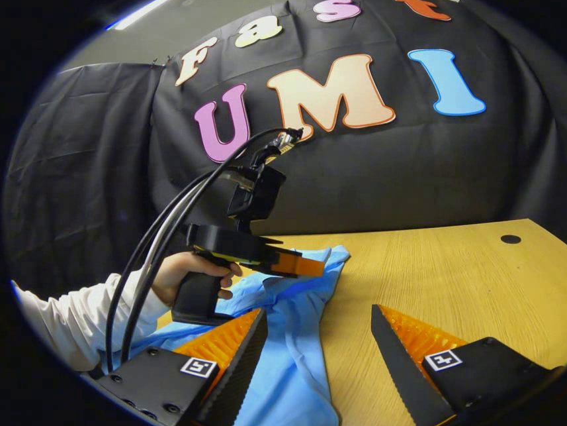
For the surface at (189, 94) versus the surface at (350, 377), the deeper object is the surface at (189, 94).
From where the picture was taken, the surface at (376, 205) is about 57.4 cm away.
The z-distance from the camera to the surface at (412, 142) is 46.4 cm.
